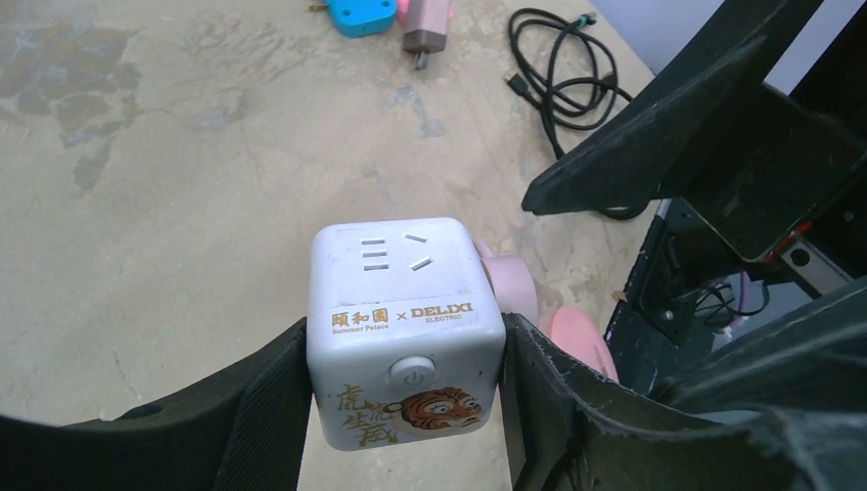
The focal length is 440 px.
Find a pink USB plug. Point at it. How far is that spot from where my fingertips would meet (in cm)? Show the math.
Where the fingertips would meet: pixel (416, 321), depth ≈ 14.8 cm
Pink USB plug: pixel (431, 35), depth ≈ 36.5 cm
Ahead = object depth - fingertip depth = 36.5 - 14.8 = 21.7 cm
Right of the fingertips ≈ 0.1 cm
Down from the fingertips ≈ -20.3 cm
Distance = sqrt(ahead^2 + right^2 + down^2) = sqrt(21.7^2 + 0.1^2 + (-20.3)^2) = 29.7 cm
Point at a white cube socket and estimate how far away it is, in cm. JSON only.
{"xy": [405, 321], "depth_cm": 12.0}
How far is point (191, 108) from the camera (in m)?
0.295
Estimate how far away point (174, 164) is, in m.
0.280
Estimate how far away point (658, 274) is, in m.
0.456
